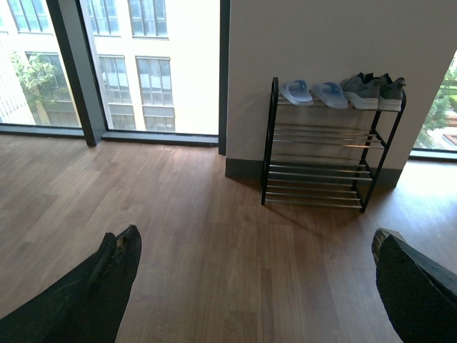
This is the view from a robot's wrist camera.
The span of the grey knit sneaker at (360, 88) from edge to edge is 13 cm.
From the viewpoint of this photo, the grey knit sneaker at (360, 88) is 108 cm away.
